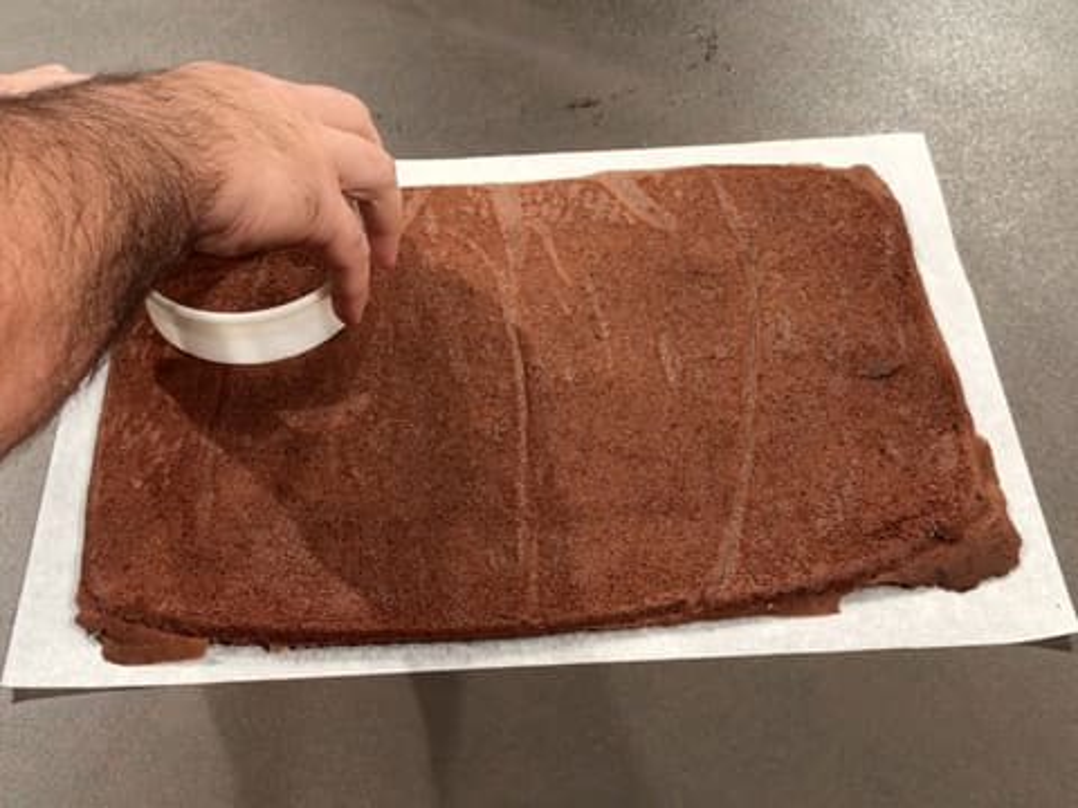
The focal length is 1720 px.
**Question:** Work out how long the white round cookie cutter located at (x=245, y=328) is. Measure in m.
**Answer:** It measures roughly 0.086 m.

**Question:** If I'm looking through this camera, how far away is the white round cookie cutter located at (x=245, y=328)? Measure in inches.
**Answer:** Roughly 31.2 in.

